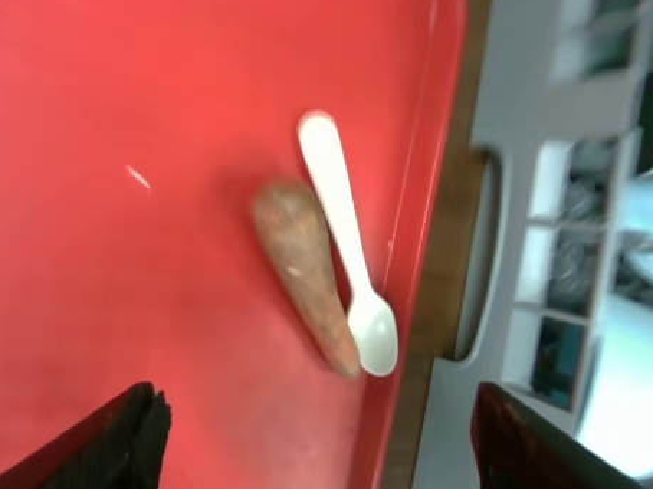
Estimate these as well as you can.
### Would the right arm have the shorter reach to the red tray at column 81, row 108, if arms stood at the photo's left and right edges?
no

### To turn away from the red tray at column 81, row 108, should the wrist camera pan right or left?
right

